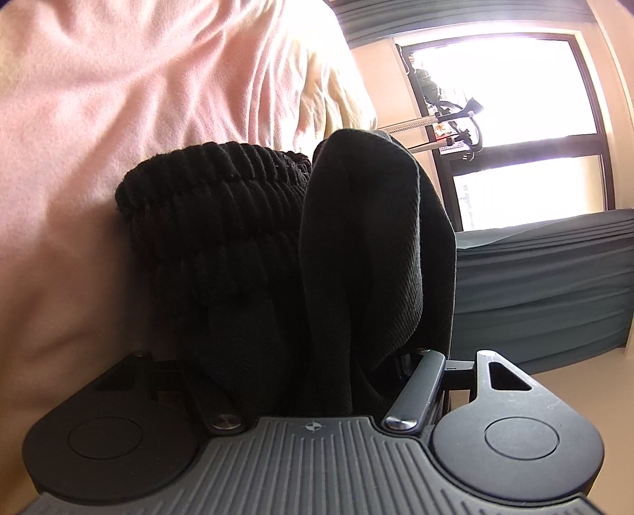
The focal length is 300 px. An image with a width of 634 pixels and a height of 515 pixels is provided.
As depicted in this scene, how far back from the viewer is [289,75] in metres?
0.288

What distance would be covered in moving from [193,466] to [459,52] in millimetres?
2174

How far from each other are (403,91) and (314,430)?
1808 mm

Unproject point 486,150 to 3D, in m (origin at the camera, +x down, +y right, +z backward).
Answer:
(-0.721, 1.083, -1.524)

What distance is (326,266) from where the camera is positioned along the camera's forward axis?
0.092 m

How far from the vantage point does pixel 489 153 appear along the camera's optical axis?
1.524 metres

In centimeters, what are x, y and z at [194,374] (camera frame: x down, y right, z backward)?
(3.3, -3.6, -8.1)

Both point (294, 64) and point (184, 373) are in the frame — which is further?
point (294, 64)

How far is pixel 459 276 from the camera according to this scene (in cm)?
165.9

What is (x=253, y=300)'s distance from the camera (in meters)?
0.091

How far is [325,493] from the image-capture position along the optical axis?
4.1cm

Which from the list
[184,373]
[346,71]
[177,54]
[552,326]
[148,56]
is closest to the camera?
[184,373]

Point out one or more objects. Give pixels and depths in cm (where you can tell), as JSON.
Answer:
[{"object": "pink bedsheet", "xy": [119, 99], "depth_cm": 9.9}, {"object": "folded black garment", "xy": [285, 254]}]

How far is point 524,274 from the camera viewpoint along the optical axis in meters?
1.512

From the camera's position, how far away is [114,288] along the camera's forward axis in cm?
9.5

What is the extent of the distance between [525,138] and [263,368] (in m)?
2.100

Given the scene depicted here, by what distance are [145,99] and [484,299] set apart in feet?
6.398

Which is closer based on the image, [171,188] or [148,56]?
[171,188]
